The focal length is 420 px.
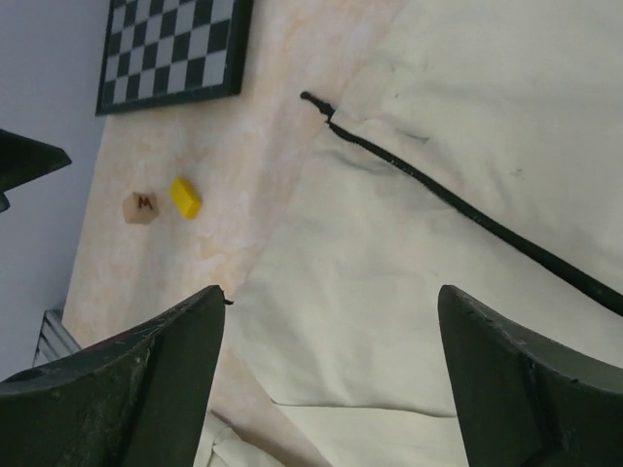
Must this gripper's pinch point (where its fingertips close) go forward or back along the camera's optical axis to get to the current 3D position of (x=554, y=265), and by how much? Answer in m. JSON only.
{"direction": "forward", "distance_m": 0.096}

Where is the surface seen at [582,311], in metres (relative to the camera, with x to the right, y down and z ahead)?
(0.158, 0.046, 0.233)

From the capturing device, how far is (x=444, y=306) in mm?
141

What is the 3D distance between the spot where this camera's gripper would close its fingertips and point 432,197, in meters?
0.181

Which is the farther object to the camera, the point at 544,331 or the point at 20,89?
the point at 20,89

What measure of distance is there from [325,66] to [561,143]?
0.734 ft

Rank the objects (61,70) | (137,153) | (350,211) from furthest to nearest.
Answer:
(61,70), (137,153), (350,211)

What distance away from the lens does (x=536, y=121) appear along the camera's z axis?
0.257 m

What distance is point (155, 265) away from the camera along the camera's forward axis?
554 mm

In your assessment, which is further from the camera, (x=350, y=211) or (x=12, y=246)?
(x=12, y=246)

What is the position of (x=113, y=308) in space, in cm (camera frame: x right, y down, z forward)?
(-28.1, 10.8, 61.9)

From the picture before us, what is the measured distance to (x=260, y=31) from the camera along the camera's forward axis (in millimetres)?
455

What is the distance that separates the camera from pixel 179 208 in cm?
50.4

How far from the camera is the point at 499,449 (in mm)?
91

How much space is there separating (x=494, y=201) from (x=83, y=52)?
2.204 feet

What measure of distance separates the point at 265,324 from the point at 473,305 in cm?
29.3

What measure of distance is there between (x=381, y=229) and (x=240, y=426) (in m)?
0.251

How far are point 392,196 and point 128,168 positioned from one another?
0.447m

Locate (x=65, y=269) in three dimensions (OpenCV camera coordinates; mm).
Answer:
(-426, 64, 760)

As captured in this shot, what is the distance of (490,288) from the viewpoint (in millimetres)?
271

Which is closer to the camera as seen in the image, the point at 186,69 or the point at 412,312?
the point at 412,312

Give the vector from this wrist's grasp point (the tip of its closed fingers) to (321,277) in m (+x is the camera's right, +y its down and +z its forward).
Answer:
(0.002, 0.017, 0.216)

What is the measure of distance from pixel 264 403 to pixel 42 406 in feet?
1.225

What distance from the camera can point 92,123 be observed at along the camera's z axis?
27.92 inches

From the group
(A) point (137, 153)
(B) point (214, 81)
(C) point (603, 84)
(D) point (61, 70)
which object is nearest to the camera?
(C) point (603, 84)

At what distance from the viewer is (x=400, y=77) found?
32.9cm

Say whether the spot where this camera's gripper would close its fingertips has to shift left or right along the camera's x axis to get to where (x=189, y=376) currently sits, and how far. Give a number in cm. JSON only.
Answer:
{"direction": "left", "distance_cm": 4.0}
